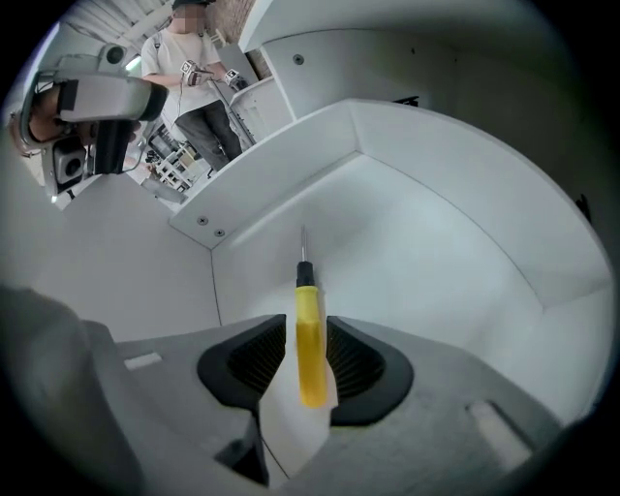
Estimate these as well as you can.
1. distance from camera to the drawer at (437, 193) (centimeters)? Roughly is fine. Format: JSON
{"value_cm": 12}
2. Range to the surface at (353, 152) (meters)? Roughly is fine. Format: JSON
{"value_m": 0.21}
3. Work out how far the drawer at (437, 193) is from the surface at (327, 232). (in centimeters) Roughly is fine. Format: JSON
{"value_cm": 13}
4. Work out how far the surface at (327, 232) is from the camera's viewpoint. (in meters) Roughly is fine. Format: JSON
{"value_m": 0.16}
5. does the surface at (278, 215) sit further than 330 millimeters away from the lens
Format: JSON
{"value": false}
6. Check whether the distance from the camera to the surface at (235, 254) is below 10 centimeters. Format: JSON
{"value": false}
